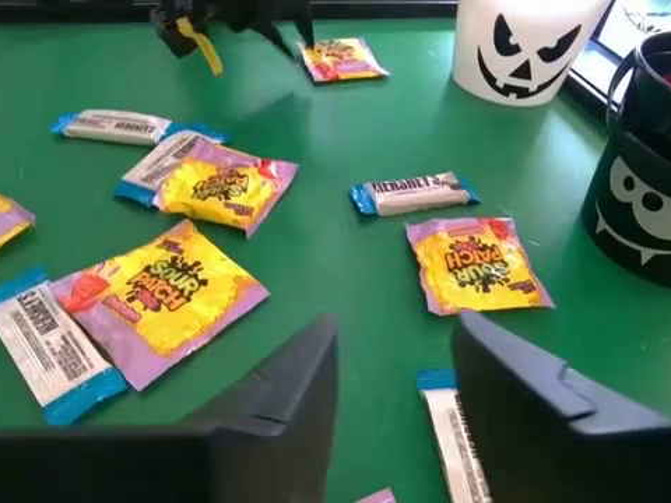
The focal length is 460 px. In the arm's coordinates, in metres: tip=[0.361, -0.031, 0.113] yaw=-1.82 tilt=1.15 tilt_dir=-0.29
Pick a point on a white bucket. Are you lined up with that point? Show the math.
White bucket: pixel (522, 37)
Spot straight below the gripper: (360, 494)
Error right in the image ≈ 0.136 m
Error up in the image ≈ 0.349 m
Image right, in the arm's axes = (cos(yaw), sin(yaw)) = (cos(-1.82), sin(-1.82)) = (-0.247, -0.969)
Image up, in the arm's axes = (-sin(yaw), cos(yaw)) = (0.969, -0.247)
Move = error right · image right + error up · image up = 0.136 · (-0.247, -0.969) + 0.349 · (0.969, -0.247) = (0.305, -0.218) m
Goal = tip + move = (0.361, -0.031) + (0.305, -0.218) = (0.666, -0.249) m
Length of the move = √(0.305² + (-0.218)²) = 0.375 m
Lined up (within 0.02 m)? 0.375 ≥ 0.02, so no
